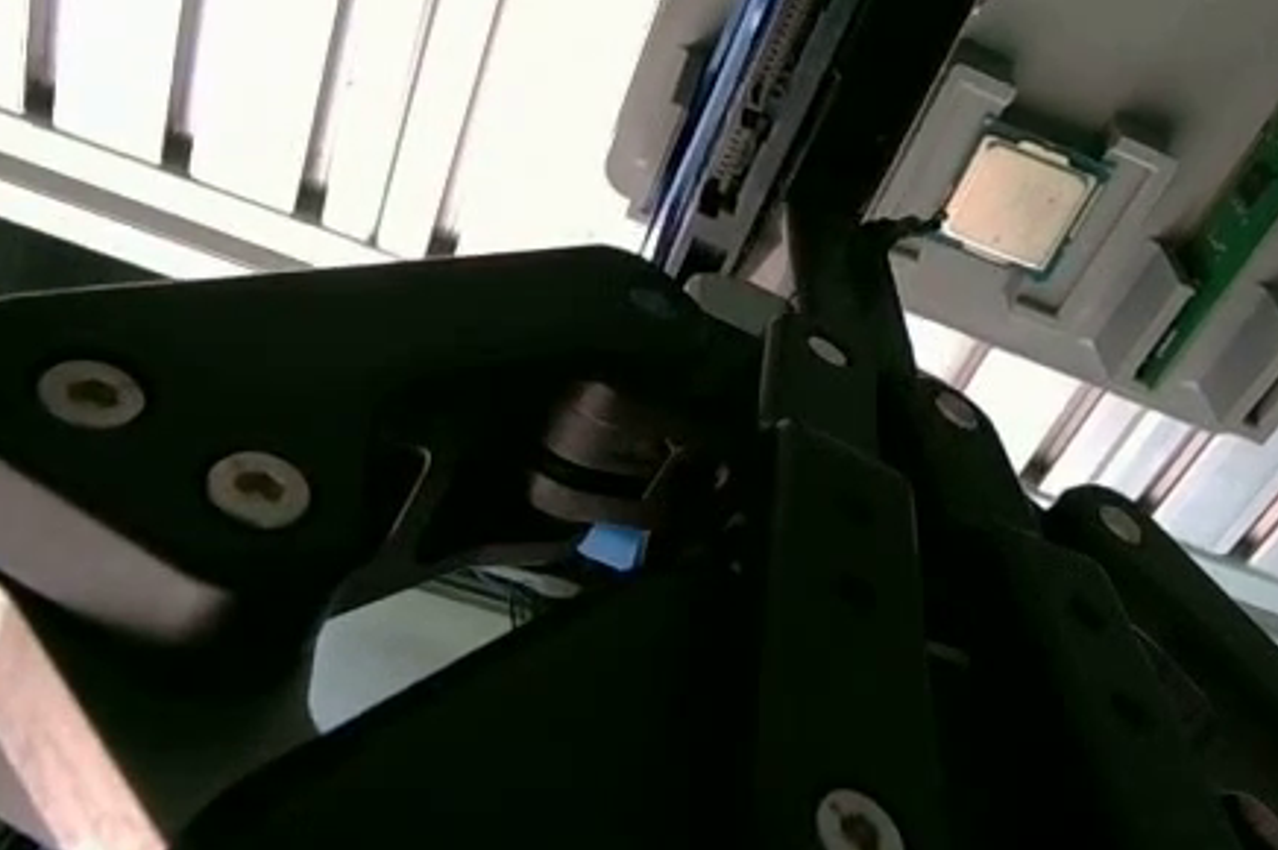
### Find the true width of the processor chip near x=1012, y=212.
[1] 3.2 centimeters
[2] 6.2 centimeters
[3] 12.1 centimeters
1

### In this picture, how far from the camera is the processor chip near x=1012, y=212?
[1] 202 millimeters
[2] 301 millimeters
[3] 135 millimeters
2

